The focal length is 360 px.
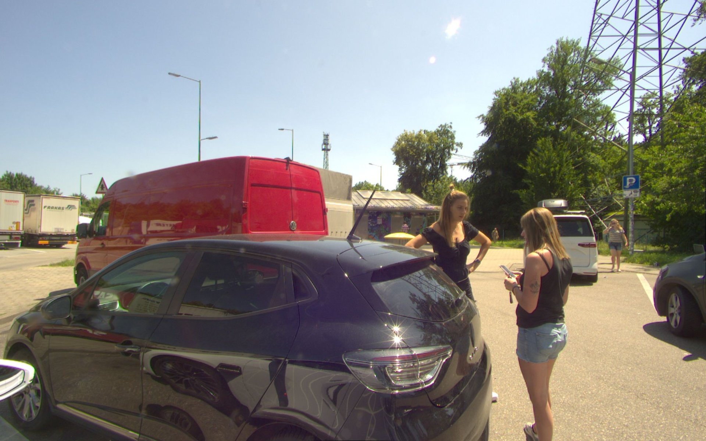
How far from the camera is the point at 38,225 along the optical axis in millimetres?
27307

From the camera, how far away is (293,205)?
5.56m

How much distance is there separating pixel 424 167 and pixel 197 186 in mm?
60416

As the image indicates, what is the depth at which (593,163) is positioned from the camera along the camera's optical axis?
158 feet

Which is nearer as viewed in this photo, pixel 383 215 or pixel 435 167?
pixel 383 215

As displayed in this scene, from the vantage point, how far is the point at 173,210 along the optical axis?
5894 millimetres

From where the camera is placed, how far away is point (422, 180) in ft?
212

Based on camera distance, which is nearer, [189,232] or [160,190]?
[189,232]

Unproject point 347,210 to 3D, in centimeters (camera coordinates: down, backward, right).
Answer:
(-42, -941, -16)

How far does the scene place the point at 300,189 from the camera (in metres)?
5.74

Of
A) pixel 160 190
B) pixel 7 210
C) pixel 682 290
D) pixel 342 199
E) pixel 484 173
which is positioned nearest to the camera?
pixel 682 290

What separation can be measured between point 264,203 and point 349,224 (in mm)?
4471

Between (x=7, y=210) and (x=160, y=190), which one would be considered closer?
(x=160, y=190)

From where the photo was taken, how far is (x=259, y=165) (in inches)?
203

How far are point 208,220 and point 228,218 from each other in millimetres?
472

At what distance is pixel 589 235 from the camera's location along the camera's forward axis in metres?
9.61

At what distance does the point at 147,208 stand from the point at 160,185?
1.69 ft

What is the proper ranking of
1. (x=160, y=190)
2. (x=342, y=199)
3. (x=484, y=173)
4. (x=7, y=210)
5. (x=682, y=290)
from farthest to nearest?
(x=484, y=173)
(x=7, y=210)
(x=342, y=199)
(x=160, y=190)
(x=682, y=290)

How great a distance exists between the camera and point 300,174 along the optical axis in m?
5.78

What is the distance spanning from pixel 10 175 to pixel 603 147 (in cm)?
10013

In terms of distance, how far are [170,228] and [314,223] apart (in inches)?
92.7

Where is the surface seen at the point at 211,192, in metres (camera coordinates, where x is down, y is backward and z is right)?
(-0.50, -5.32, -2.09)

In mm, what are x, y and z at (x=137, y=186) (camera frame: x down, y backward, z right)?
(-741, -6788, -4066)
